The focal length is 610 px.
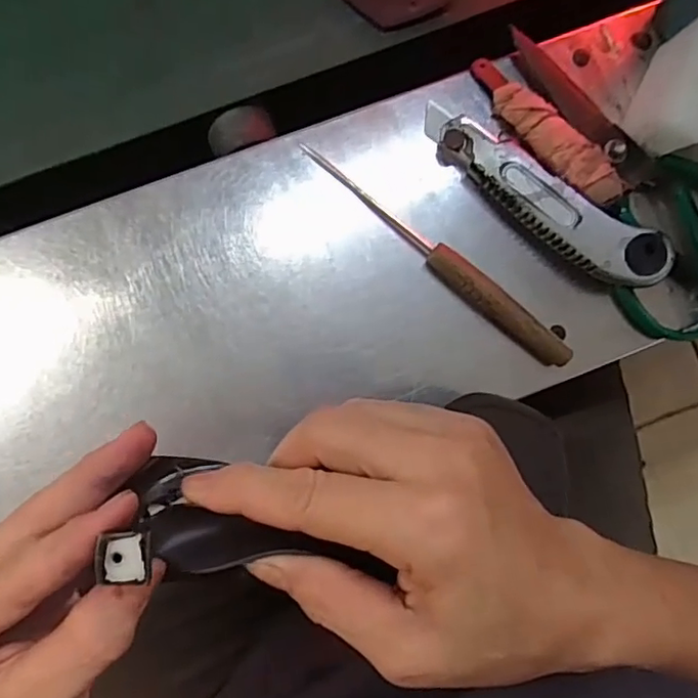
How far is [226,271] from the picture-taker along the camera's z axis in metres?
0.357

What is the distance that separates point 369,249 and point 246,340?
9.0 centimetres

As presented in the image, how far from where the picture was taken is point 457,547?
0.588 feet

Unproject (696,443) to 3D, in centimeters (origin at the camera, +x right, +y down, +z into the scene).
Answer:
(71.1, 19.4, 125.6)

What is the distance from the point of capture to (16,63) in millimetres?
378

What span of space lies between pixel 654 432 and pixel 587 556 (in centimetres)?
120.5

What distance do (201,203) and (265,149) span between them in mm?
50

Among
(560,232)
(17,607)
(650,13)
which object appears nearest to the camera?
(17,607)

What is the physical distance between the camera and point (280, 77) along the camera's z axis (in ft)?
1.265

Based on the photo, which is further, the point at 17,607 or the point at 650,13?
the point at 650,13

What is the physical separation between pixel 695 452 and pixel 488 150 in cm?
114.5

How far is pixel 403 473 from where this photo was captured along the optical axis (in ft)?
0.648

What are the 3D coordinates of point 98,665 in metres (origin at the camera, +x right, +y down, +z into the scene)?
(-0.082, 0.104, 0.202)

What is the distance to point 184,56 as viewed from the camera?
0.379 meters

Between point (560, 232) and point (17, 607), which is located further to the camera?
point (560, 232)

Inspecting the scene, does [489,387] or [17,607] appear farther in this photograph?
[489,387]

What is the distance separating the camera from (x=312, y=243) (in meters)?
0.360

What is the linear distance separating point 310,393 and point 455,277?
0.353ft

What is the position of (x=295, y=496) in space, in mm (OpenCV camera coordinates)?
(-17, 47, 195)

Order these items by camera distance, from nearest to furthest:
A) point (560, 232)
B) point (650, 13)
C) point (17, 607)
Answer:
point (17, 607)
point (560, 232)
point (650, 13)

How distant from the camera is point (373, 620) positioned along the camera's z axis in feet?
0.647

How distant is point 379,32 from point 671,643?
0.367m

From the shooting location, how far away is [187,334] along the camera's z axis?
354 millimetres
